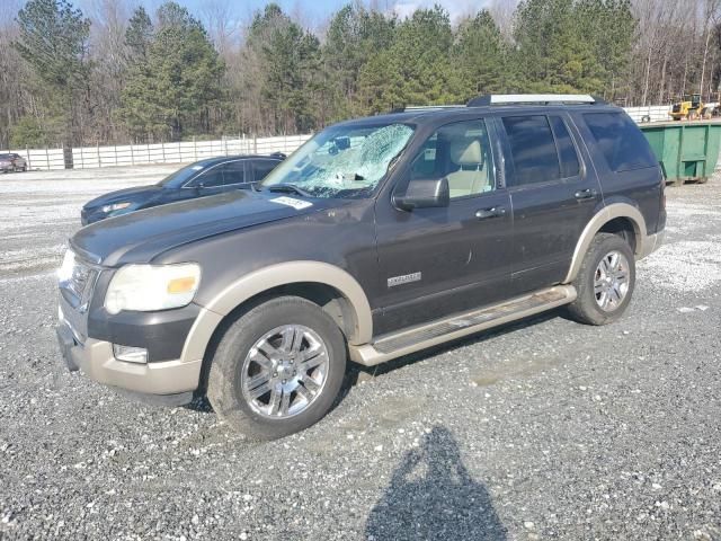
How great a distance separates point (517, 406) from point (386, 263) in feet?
4.19

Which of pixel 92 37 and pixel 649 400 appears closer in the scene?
pixel 649 400

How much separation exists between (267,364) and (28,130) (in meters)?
61.9

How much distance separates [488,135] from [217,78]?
2336 inches

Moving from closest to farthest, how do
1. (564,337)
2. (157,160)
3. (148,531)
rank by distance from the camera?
1. (148,531)
2. (564,337)
3. (157,160)

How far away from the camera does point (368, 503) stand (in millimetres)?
2943

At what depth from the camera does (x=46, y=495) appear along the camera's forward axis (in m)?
3.05

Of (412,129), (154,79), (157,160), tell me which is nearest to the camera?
(412,129)

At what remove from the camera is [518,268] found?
4.54 meters

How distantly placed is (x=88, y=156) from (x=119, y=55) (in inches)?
1148

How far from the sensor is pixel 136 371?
3.16 meters

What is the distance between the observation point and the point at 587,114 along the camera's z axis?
5.22 meters

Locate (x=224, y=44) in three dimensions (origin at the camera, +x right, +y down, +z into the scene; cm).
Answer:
(-1716, -2856, 7488)

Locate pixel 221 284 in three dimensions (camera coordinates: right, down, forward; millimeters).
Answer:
(-759, 77, 3232)

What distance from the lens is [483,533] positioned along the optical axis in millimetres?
2701

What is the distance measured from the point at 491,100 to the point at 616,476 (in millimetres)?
2968

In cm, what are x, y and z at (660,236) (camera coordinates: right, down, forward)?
(291, -33, 573)

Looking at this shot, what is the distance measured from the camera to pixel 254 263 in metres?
3.33

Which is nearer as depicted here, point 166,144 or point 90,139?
point 166,144

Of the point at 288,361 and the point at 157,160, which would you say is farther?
the point at 157,160

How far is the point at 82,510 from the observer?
2.93 meters

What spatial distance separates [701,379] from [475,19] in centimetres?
7231

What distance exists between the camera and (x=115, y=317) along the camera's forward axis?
10.4 feet
